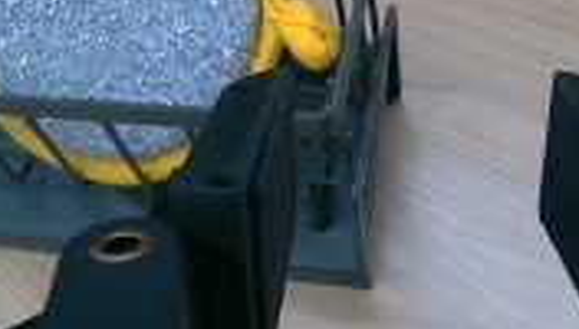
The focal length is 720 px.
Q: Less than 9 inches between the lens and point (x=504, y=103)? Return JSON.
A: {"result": false}
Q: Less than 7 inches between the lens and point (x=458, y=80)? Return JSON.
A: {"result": false}
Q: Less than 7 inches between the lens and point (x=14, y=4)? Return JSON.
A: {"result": false}
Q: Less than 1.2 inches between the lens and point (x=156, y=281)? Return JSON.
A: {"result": false}
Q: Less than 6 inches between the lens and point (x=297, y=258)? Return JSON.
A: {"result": false}
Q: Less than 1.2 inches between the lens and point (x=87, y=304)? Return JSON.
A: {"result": false}
